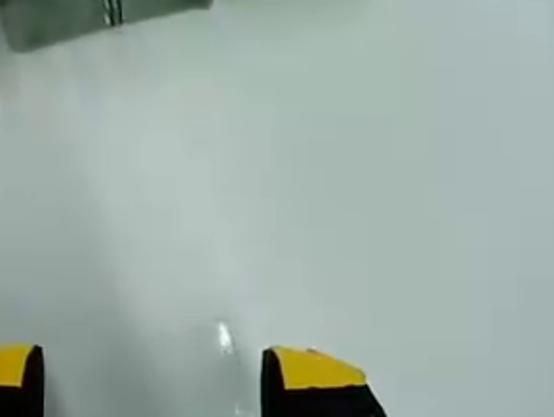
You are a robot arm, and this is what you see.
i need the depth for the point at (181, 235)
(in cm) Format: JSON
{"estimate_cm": 15.2}

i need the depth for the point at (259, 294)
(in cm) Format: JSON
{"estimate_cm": 15.3}

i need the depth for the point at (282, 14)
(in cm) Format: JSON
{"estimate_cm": 20.8}

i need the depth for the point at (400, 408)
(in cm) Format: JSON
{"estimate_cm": 15.4}

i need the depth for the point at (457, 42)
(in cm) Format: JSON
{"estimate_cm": 24.7}

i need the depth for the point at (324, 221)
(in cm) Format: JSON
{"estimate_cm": 17.1}

